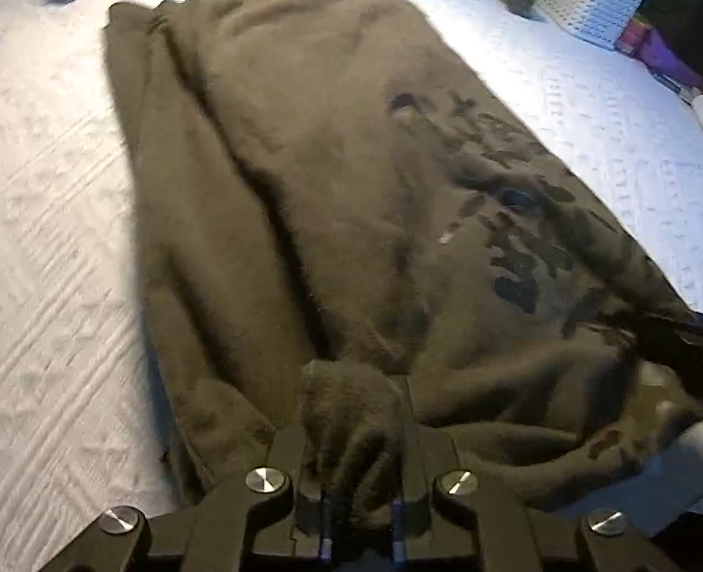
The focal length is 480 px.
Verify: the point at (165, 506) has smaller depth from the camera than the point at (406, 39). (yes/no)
Yes.
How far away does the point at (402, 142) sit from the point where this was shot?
0.210 meters.
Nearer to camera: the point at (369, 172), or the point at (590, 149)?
The point at (369, 172).
